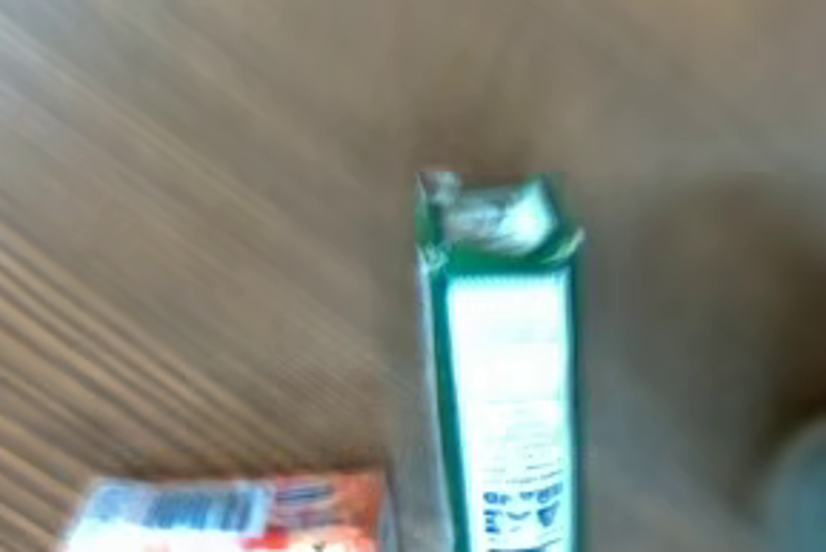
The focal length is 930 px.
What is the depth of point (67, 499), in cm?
21.6
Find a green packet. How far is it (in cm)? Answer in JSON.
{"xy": [495, 233], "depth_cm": 15.8}
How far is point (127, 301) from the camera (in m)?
0.195
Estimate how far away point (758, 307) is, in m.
0.191
